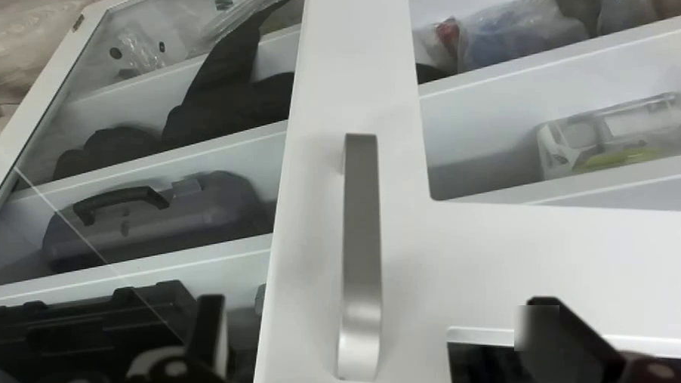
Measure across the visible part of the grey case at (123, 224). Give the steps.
True size ≈ 34.4 cm
Edges: (43, 239), (258, 199)
Size in pixels = √((258 - 43)² + (239 - 199)²) = 219 px
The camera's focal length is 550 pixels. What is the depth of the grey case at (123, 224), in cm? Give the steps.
Depth = focal length · true size / size in pixels = 550 · 34.4 / 219 = 86.4 cm
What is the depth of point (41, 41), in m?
1.521
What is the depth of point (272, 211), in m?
0.821
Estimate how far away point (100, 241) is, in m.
0.808
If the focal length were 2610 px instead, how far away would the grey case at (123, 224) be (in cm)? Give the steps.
Depth = focal length · true size / size in pixels = 2610 · 34.4 / 219 = 410.0 cm
